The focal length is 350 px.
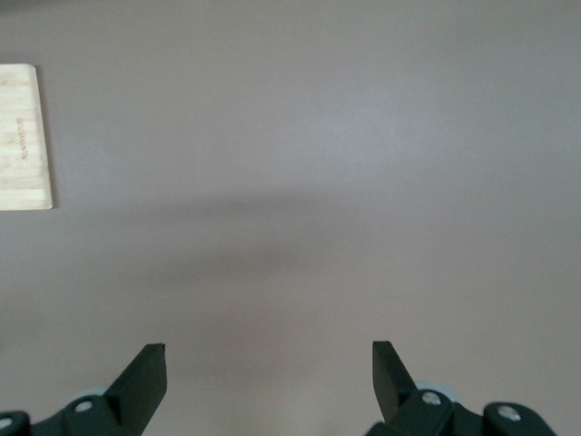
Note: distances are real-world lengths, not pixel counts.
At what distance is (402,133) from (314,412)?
21.06 inches

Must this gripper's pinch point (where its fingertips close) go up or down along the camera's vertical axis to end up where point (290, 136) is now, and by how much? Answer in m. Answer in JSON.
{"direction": "up", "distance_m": 0.198}

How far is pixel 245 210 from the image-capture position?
2.003 feet

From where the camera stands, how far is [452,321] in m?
0.623

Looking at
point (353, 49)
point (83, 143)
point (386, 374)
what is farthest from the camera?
point (83, 143)

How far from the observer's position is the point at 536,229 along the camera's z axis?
1.946ft

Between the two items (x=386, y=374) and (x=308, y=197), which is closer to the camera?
(x=386, y=374)

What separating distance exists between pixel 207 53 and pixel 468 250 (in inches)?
21.75

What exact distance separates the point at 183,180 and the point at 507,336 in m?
0.638

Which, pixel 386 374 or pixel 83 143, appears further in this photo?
pixel 83 143

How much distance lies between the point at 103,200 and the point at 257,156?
0.285 m

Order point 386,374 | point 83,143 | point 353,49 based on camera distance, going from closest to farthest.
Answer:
point 386,374
point 353,49
point 83,143

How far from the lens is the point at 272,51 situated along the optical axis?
0.569 meters

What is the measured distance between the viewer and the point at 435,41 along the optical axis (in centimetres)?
55.6

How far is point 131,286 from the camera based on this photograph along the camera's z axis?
2.102 ft

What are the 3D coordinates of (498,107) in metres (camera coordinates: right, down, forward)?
(0.335, -0.182, 0.567)

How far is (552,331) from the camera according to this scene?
0.618 meters

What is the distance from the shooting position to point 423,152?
58.3 centimetres

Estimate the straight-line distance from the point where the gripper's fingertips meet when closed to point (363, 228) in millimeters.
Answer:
464

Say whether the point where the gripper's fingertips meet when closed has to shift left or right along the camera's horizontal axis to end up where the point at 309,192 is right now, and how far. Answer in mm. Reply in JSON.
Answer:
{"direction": "right", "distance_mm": 39}

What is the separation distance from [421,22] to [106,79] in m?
0.526

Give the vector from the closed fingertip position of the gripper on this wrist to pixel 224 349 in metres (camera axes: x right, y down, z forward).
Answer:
(-0.116, 0.181, 0.487)

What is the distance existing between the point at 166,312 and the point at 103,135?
1.092 feet

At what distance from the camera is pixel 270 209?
1.996 feet

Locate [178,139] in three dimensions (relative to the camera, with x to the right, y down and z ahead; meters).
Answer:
(-0.195, -0.136, 0.597)

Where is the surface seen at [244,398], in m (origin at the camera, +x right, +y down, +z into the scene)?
(-0.092, 0.340, 0.664)

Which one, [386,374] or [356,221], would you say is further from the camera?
[356,221]
